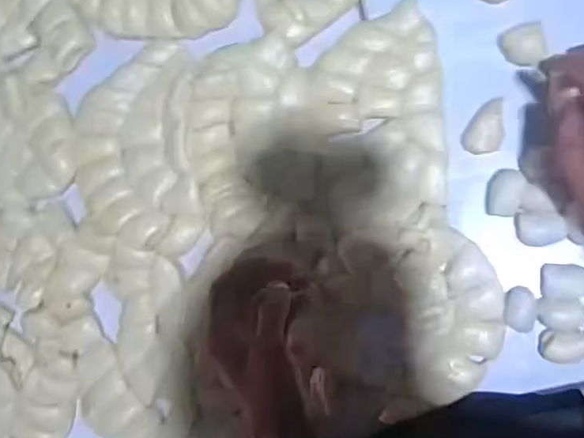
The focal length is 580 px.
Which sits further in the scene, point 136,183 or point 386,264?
point 136,183

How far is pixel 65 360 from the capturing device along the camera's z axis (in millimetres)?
589

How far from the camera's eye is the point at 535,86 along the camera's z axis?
20.45 inches

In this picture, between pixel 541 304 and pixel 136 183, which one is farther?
pixel 136 183

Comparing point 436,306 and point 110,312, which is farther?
point 110,312

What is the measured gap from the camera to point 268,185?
0.552 metres

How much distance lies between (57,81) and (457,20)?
0.395m

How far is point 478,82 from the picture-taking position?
52.2 cm

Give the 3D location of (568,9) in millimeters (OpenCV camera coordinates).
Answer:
(312, -235, 634)

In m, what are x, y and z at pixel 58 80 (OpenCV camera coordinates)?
(-0.229, -0.137, 0.614)

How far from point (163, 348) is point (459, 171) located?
1.077ft

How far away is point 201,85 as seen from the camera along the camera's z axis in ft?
1.852

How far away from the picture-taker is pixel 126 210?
0.583 m

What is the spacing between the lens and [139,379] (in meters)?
0.579

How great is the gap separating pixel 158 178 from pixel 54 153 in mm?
113

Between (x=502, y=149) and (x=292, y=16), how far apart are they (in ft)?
0.762

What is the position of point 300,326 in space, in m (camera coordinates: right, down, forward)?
(0.010, 0.098, 0.533)

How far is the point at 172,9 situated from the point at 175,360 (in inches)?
13.29

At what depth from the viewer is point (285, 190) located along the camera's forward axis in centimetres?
54.7

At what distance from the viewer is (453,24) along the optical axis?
0.533 meters

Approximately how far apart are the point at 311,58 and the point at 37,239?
0.318m
